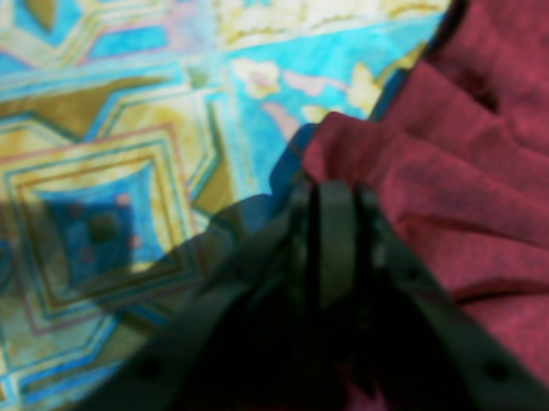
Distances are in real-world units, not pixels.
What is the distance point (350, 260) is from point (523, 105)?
0.103 metres

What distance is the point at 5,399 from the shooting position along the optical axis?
0.422 ft

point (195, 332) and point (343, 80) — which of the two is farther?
point (343, 80)

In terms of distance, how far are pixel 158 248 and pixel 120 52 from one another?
0.060 meters

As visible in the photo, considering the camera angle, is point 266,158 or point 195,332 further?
point 266,158

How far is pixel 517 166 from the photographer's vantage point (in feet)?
0.441

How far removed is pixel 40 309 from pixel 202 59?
9.0cm

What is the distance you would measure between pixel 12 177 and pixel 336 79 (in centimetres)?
10.3

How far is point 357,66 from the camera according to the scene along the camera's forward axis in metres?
0.147

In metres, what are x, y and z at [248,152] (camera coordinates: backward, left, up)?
(-0.141, 0.008, 0.017)

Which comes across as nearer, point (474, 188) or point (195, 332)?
point (195, 332)

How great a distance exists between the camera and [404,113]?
0.141 metres

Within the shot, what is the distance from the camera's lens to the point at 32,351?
130 mm

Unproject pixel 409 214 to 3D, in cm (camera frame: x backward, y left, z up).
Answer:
(-13.2, -4.4, -0.3)

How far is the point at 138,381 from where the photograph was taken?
6.2cm

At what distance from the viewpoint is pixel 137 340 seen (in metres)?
0.133

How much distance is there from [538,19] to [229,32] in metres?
0.118

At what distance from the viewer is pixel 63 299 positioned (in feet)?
0.434

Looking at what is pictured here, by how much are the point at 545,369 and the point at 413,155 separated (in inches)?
3.43

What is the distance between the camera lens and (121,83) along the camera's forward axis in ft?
0.451

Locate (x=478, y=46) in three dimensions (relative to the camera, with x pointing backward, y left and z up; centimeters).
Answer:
(-14.9, -7.4, 5.8)
